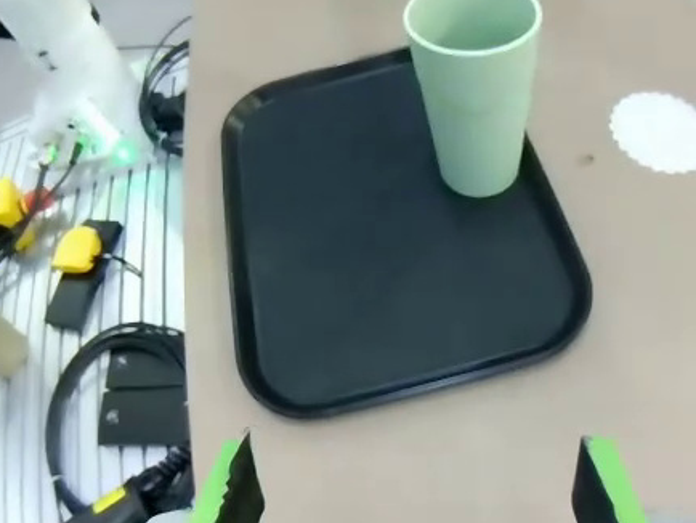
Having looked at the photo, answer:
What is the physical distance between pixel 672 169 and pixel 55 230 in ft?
2.501

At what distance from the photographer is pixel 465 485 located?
35.3 cm

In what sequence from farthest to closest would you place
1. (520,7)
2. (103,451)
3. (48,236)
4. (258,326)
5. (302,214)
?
(48,236) → (103,451) → (302,214) → (258,326) → (520,7)

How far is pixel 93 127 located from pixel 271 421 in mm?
550

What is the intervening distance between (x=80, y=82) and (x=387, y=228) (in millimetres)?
513

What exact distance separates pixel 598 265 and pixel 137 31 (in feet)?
7.698

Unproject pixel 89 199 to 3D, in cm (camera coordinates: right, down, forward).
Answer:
(-36.8, -8.9, 76.9)

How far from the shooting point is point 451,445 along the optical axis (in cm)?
36.9

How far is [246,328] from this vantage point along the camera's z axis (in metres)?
0.435

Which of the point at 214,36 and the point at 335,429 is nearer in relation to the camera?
the point at 335,429

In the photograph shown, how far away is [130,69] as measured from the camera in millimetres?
782

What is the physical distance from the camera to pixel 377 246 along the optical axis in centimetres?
45.4

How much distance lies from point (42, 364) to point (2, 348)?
0.184ft

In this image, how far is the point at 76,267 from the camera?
67.5cm

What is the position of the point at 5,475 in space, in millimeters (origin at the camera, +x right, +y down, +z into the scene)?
(-419, 248, 585)

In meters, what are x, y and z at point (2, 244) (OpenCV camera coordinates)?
(-0.488, -0.028, 0.723)

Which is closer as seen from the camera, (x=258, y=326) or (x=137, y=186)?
(x=258, y=326)

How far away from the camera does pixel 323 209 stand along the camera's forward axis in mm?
484

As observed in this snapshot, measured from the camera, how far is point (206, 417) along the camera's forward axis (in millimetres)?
416

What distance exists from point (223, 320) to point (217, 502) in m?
0.352

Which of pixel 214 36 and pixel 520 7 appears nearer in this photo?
pixel 520 7

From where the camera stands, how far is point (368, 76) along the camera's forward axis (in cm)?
55.4

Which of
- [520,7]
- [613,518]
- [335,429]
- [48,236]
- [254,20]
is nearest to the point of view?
[613,518]
